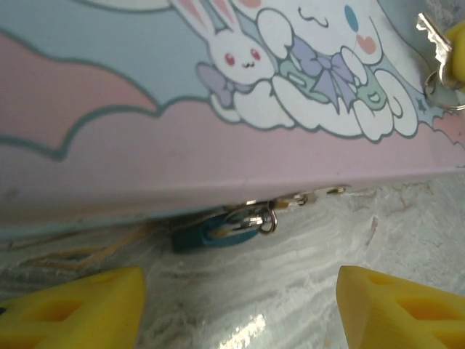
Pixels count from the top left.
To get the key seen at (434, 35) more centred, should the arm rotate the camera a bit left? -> No.
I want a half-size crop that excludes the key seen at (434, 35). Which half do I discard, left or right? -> Right.
